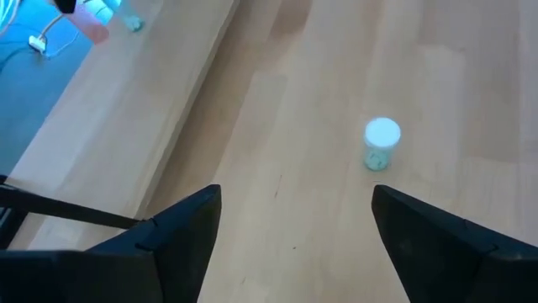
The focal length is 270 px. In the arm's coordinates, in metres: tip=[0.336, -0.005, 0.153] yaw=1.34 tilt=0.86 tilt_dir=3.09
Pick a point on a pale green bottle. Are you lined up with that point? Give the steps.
Pale green bottle: at (382, 143)
Where the gripper would land if lowered vertically: (318, 256)
Offset right in the image ≈ 0.060 m
Offset up in the image ≈ 0.073 m
Image right, in the arm's axes = (cos(yaw), sin(yaw)) = (cos(1.34), sin(1.34)) = (0.229, 0.973)
Image up, in the arm's axes = (-sin(yaw), cos(yaw)) = (-0.973, 0.229)
Move = offset right × image right + offset up × image up = 0.060 × (0.229, 0.973) + 0.073 × (-0.973, 0.229) = (-0.057, 0.075) m
Target = tip + move = (0.336, -0.005) + (-0.057, 0.075) = (0.279, 0.070) m
Distance to move = √((-0.057)² + 0.075²) = 0.094 m
Lined up (within 0.02 m)? 0.094 ≥ 0.02, so no
